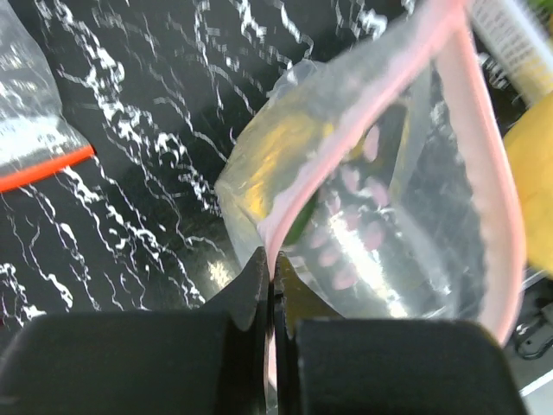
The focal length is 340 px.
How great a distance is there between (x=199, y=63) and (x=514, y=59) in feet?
1.276

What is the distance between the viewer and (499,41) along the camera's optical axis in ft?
1.314

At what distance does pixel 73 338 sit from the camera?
1.28 inches

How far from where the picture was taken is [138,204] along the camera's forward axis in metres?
0.456

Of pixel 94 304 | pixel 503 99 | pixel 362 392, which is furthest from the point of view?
pixel 94 304

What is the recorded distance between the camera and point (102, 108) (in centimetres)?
45.2

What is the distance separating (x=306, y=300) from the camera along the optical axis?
89 millimetres

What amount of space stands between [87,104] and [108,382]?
512 mm

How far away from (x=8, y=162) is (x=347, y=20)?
48.5 centimetres

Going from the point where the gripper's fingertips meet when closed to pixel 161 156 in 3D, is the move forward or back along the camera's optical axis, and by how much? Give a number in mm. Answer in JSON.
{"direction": "forward", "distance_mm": 303}

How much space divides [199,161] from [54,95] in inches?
8.40

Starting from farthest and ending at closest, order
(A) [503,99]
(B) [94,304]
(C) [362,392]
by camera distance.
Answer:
(B) [94,304] > (A) [503,99] > (C) [362,392]

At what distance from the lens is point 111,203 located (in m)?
0.457

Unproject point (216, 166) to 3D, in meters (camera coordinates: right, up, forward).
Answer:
(-0.082, 0.059, 0.450)

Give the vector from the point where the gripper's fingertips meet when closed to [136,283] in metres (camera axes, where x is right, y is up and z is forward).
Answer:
(-0.191, -0.080, 0.311)

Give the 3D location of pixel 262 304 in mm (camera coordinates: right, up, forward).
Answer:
(-4, -24, 86)

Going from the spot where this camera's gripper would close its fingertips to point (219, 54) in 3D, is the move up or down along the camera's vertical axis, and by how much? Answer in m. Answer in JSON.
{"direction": "up", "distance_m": 0.226}

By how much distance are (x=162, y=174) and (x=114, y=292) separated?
0.580 feet

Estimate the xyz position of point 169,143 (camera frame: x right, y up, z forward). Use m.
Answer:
(-0.145, 0.091, 0.451)

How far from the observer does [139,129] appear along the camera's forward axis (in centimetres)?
45.1

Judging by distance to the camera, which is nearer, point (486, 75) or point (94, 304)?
point (486, 75)

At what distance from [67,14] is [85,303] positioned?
15.45 inches

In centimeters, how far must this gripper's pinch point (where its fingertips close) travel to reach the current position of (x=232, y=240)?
30.7

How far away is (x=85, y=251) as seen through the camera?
0.461m

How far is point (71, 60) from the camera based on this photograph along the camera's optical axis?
1.477ft

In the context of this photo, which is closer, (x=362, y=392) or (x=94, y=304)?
(x=362, y=392)

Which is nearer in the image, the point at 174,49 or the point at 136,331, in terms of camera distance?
the point at 136,331
